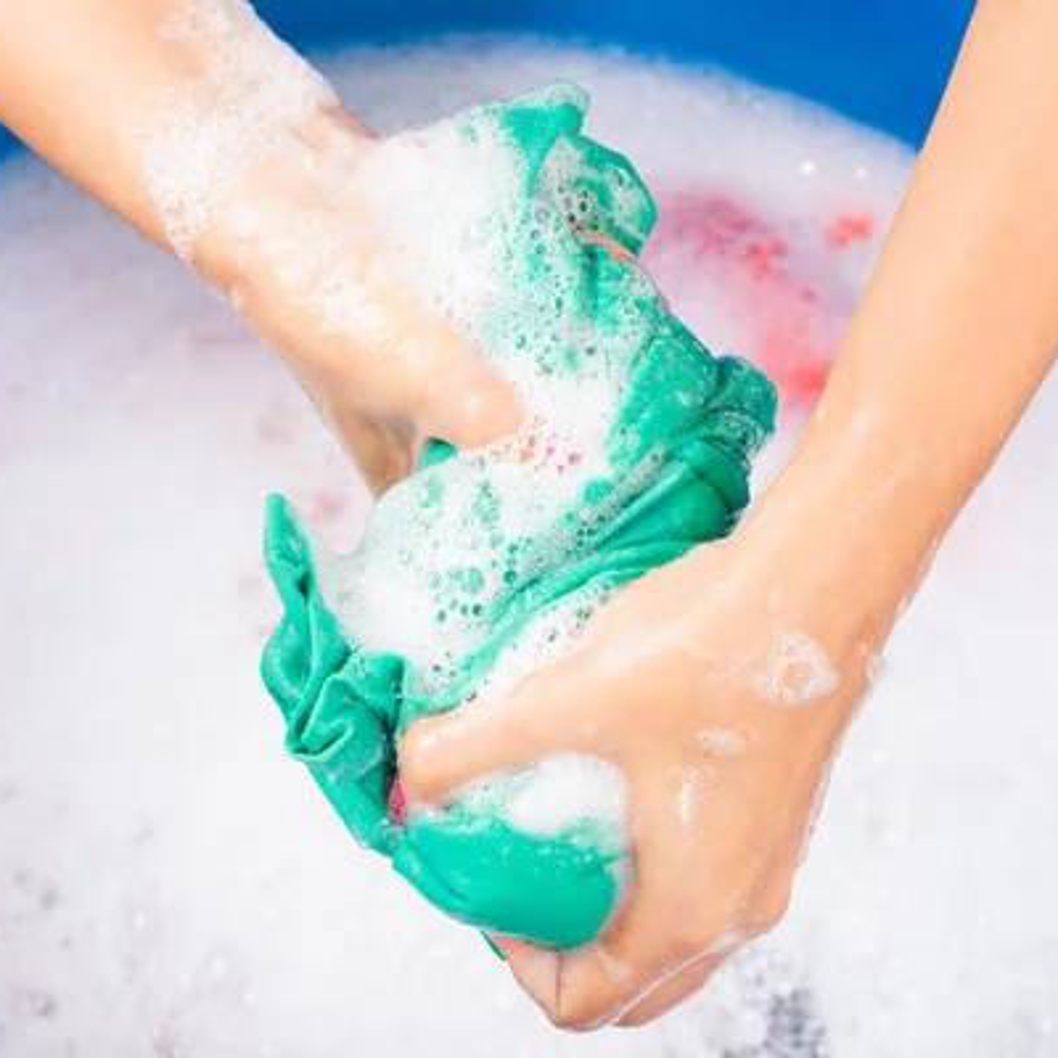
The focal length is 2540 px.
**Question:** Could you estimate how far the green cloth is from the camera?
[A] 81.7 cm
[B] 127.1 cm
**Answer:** A

